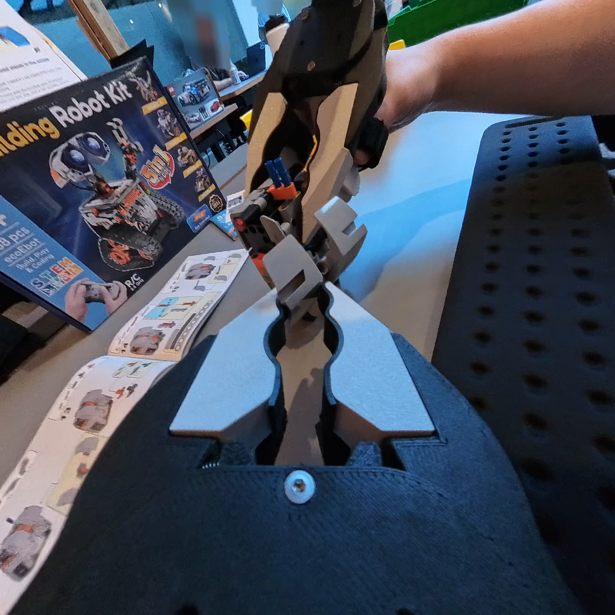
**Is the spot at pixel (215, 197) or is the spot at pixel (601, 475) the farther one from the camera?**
the spot at pixel (215, 197)

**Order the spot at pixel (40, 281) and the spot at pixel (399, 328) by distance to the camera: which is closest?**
the spot at pixel (399, 328)

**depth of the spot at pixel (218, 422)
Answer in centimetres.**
6.6cm

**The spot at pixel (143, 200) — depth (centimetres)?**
38.1cm

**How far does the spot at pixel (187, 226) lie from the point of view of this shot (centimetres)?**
44.8cm

